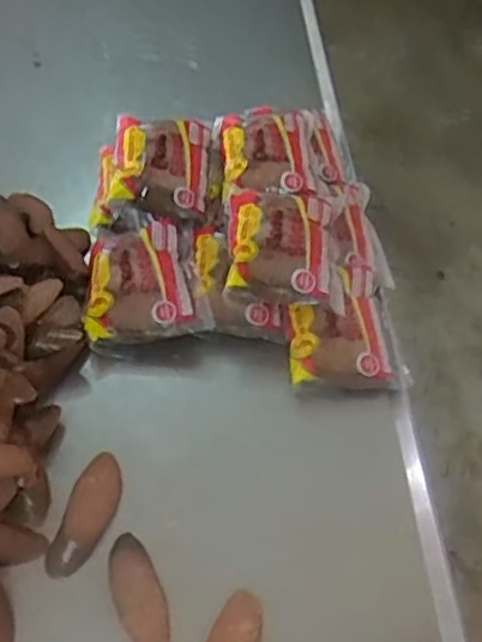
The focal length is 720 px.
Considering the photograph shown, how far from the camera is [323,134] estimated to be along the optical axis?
2.827 feet

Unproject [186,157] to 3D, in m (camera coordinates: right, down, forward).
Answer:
(-0.057, -0.173, 0.770)

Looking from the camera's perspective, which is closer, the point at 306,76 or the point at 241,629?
the point at 241,629

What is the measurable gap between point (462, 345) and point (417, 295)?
0.197 meters

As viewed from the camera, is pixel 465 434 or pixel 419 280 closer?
pixel 465 434

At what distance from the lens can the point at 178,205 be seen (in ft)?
2.470

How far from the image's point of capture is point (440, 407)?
1.636m

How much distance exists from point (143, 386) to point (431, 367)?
1112 mm

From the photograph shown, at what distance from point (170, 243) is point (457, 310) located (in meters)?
1.253

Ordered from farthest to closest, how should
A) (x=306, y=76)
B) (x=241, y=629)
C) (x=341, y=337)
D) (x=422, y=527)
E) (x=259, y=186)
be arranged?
(x=306, y=76) > (x=259, y=186) > (x=341, y=337) > (x=422, y=527) > (x=241, y=629)

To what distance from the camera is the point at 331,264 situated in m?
0.713

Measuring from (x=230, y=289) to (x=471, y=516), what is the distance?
1036mm

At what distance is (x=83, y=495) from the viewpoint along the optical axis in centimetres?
60.9

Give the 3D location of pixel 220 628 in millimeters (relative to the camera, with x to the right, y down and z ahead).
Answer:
(-16, 237, 555)

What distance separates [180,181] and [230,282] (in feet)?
0.448

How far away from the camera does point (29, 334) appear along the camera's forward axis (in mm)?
678

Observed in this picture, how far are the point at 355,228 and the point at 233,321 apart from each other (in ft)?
0.572

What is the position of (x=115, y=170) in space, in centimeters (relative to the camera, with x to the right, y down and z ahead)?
(-12.9, -15.5, 75.5)

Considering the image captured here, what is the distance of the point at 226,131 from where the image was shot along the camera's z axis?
2.620ft

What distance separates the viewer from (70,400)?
69.7 cm

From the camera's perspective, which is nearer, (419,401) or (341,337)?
(341,337)

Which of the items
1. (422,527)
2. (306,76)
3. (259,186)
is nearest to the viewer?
(422,527)

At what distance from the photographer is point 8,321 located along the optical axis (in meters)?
0.658
